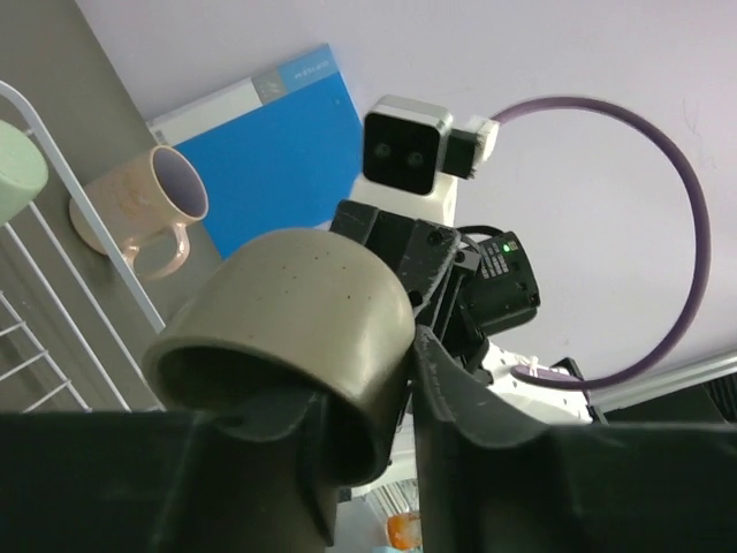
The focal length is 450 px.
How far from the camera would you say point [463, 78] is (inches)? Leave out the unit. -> 26.2
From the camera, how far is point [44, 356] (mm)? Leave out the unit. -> 386
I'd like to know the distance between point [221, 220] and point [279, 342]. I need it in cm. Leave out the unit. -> 67.3
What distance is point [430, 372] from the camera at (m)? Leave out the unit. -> 0.101
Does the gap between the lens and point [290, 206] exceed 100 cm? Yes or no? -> No
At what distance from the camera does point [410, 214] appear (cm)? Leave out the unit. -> 24.6
